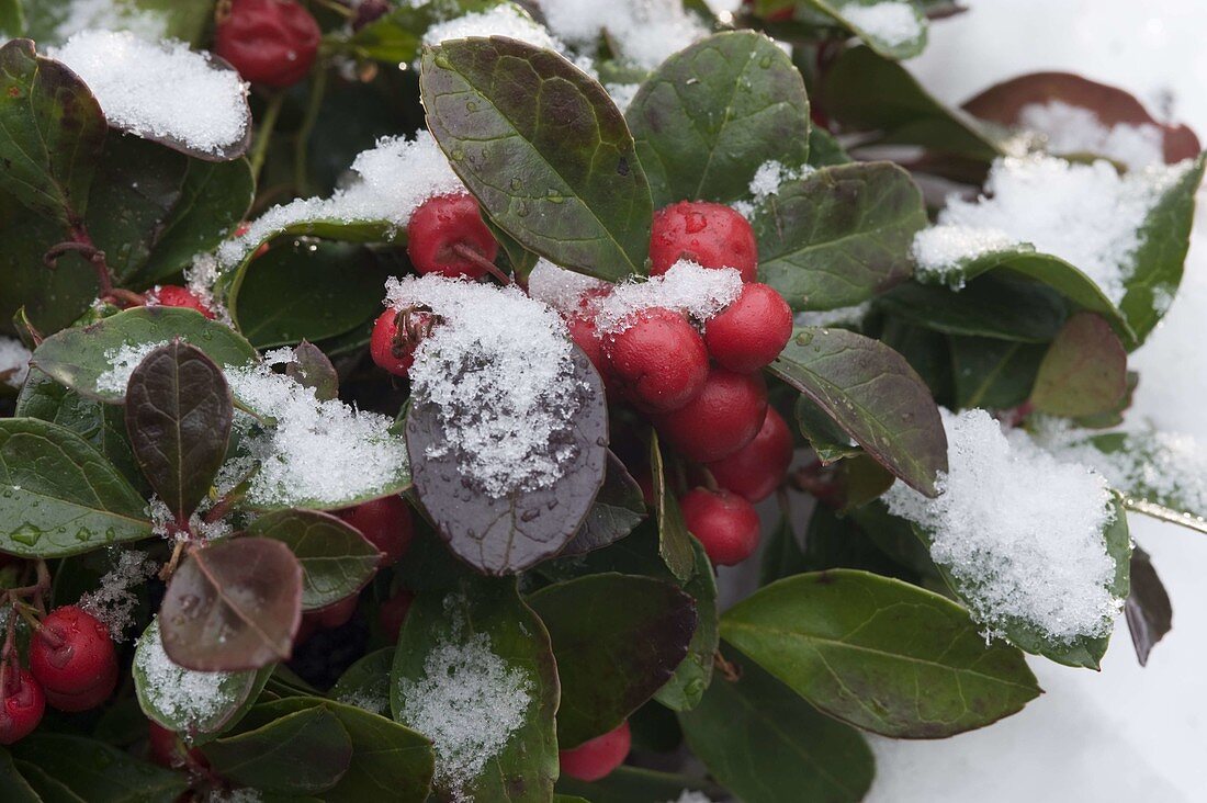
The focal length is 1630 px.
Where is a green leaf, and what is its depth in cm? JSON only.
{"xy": [880, 654], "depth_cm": 14.7}
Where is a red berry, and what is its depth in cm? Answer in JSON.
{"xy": [717, 417], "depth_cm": 13.4}
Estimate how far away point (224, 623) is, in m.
0.116
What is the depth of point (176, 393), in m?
0.124
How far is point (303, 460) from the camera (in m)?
0.127
